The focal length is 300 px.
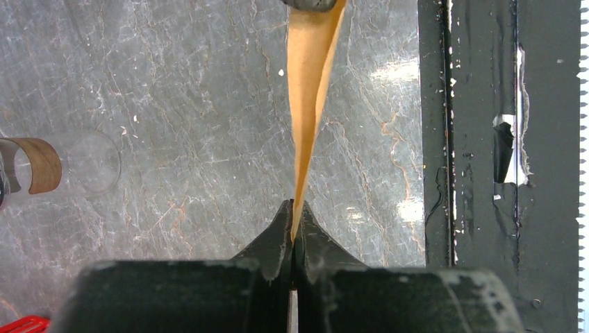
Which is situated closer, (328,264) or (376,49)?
(328,264)

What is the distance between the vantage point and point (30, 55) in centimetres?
41.3

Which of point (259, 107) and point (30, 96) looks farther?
point (30, 96)

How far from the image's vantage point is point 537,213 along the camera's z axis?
301 mm

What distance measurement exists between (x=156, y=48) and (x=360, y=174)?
0.295 m

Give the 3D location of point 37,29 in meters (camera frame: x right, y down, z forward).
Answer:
(-0.358, -0.188, 0.406)

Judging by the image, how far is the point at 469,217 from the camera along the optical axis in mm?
317

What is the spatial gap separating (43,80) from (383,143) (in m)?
0.466

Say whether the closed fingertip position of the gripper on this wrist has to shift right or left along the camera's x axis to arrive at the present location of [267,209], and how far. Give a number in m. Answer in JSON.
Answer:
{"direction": "left", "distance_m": 0.036}

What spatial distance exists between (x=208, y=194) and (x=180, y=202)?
0.137ft

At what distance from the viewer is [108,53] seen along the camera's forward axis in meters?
0.387

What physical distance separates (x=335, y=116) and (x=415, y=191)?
0.120 metres

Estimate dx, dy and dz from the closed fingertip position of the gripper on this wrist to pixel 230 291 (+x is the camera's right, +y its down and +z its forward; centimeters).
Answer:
(-0.5, -0.6, -11.8)

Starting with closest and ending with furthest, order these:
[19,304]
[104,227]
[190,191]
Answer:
[190,191], [104,227], [19,304]

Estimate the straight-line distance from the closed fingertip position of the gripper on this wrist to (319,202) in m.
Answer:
0.204

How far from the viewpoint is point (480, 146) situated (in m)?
0.308

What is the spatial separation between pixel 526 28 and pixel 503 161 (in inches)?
5.16

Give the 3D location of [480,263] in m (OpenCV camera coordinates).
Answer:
(0.195, 0.103, 0.319)

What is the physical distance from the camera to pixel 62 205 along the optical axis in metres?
0.428

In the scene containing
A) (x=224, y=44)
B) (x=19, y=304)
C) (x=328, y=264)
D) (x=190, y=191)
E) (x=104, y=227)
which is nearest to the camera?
(x=328, y=264)

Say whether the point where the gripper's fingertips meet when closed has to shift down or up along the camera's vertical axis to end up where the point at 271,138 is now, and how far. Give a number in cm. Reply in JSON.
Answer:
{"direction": "up", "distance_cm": 5.2}

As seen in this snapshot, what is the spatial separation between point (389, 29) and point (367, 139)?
0.388 ft

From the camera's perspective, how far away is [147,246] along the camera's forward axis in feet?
1.331

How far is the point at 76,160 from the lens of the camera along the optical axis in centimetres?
41.4

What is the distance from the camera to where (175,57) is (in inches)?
14.51

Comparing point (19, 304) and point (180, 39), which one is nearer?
point (180, 39)

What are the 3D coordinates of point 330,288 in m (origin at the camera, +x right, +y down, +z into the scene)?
(0.004, 0.016, 0.039)
